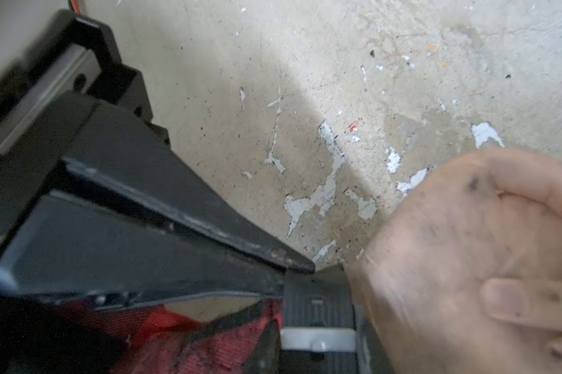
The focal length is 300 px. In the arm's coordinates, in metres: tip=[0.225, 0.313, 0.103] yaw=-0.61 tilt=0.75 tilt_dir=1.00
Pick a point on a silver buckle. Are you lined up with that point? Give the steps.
Silver buckle: pixel (318, 337)
Where the gripper would land, going straight down: (316, 336)
Gap right in the image ≈ 0.001 m
Gap up in the image ≈ 0.002 m
Image right, in the arm's axes = (cos(yaw), sin(yaw)) = (cos(-0.61), sin(-0.61)) = (0.820, -0.573)
Image up, in the arm's axes = (-sin(yaw), cos(yaw)) = (0.573, 0.820)
Move = gap right × image right + gap up × image up = 0.001 × (0.820, -0.573) + 0.002 × (0.573, 0.820) = (0.002, 0.001) m
New position = tip + move = (0.225, 0.313) + (0.002, 0.001) = (0.227, 0.314) m
Distance to move = √(0.002² + 0.001²) = 0.002 m
Lined up (within 0.02 m)? 0.002 < 0.02, so yes
